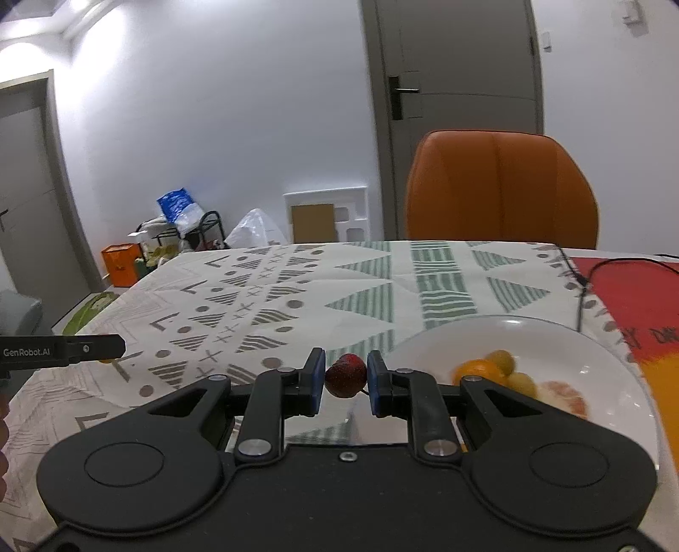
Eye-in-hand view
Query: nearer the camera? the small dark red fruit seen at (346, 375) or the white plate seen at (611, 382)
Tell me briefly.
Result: the small dark red fruit
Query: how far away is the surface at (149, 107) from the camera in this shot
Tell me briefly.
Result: I'd say 1.570 m.
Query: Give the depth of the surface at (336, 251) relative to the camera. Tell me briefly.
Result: 0.478 m, roughly.
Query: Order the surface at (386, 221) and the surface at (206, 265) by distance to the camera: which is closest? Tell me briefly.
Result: The surface at (206, 265), I think.
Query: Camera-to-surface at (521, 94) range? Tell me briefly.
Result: Roughly 1.241 m from the viewpoint.
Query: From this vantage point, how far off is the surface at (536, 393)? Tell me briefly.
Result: 0.185 m, roughly.
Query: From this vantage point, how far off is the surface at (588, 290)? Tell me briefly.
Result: I'd estimate 0.296 m.
